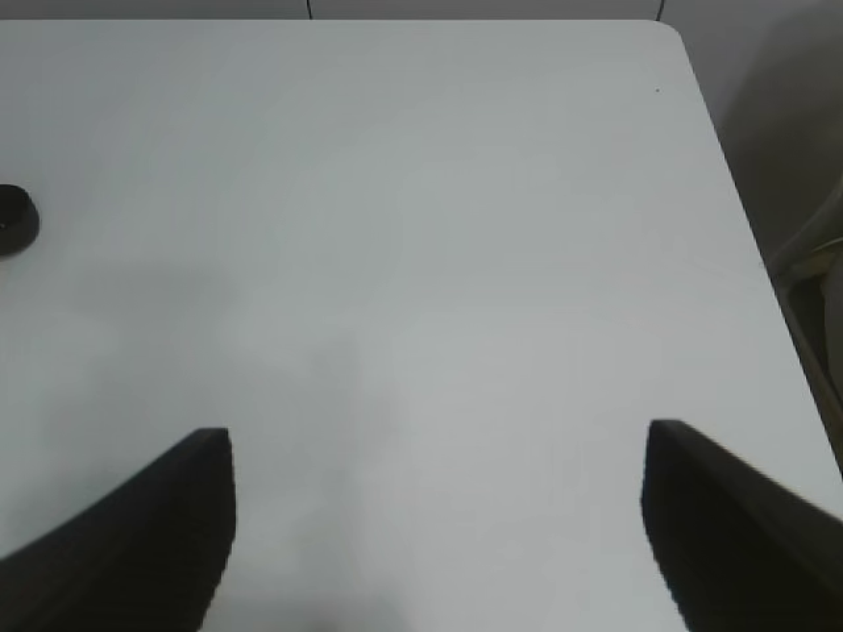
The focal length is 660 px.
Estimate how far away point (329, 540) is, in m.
0.331
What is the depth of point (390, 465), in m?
0.355
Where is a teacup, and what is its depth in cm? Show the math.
Location: (13, 217)
Edges: (19, 187), (19, 252)
Span in pixels = 252 - 187 = 65 px
Actual span ≈ 4.2 cm
Depth = focal length * actual span / span in pixels = 660 * 4.2 / 65 = 42.6 cm
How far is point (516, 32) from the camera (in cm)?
58.8
